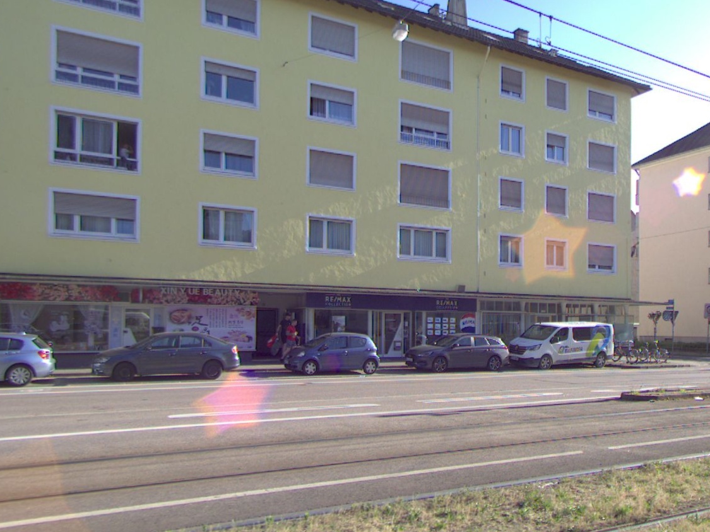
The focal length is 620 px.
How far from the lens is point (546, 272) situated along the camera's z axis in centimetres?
3251

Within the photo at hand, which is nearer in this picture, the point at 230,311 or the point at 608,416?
the point at 608,416

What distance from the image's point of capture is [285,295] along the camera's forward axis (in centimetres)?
2947

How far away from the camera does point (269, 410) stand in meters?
11.4

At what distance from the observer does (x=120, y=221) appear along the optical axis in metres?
24.7

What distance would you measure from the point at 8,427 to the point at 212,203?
16.6m

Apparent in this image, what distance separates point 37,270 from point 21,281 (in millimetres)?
643

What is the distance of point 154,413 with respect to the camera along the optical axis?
11253 millimetres

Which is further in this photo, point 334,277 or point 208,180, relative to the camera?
point 334,277

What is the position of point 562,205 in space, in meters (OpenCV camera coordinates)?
(11.38, -3.19, 33.33)

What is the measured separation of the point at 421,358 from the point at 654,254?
35442 mm

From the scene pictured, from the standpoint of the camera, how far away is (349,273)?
27.9m

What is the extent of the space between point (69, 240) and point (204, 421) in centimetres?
1624

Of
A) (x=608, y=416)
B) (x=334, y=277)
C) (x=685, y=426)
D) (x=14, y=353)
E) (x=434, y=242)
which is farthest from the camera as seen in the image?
(x=434, y=242)

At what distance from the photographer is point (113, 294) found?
2398cm

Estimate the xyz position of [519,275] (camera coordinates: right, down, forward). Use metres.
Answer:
(8.59, 0.48, 31.71)

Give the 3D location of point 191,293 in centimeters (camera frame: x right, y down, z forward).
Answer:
(-628, 106, 2506)

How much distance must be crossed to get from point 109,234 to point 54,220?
1810 mm

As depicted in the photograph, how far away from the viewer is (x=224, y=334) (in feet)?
83.4

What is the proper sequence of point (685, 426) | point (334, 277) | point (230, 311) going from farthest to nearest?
1. point (334, 277)
2. point (230, 311)
3. point (685, 426)

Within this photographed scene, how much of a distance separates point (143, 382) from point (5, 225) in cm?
858

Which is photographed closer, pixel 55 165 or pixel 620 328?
pixel 55 165

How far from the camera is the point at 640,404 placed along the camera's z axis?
10.8 meters
